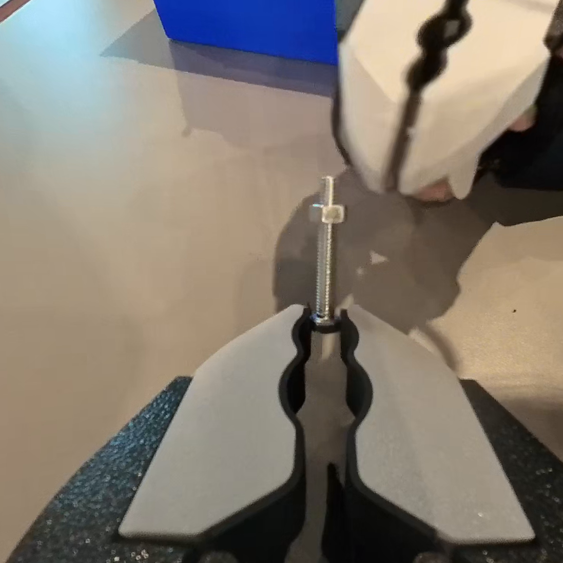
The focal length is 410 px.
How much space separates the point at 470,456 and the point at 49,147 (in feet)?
1.041

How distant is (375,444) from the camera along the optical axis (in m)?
0.074

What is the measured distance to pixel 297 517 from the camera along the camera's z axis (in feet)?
0.230

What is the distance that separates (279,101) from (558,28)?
220 mm

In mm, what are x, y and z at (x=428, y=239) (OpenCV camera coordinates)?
(81, -21, 223)

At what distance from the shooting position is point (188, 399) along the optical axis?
89mm

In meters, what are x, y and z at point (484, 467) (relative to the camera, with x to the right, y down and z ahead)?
(0.037, 0.034, 0.067)

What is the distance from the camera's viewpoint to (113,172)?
27.9 cm

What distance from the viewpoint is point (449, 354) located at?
0.177 metres

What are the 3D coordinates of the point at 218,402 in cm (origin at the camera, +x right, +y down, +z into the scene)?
(-1.3, 2.6, 8.7)

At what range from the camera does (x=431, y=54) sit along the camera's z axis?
14.6 cm

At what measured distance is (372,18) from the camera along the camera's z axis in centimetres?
14.5

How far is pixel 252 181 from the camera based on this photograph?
26.5 cm

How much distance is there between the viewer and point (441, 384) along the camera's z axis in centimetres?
8.8

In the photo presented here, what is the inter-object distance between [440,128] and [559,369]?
125 mm
